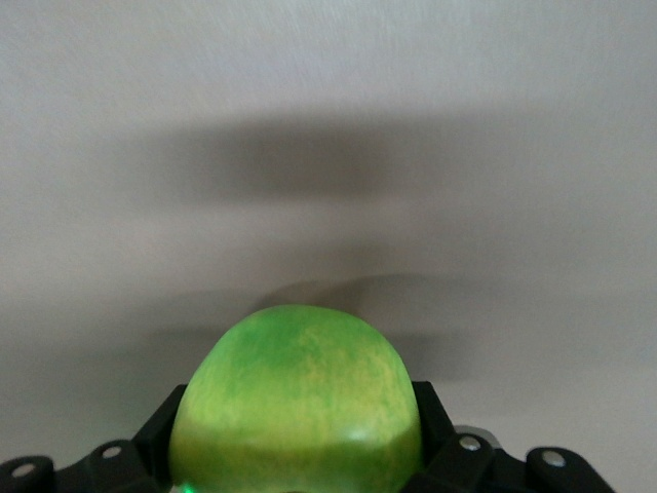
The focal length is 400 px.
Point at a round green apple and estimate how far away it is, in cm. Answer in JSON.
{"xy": [300, 403], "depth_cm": 10.8}
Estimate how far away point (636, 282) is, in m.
0.161
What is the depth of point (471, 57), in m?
0.131
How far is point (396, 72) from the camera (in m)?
0.134
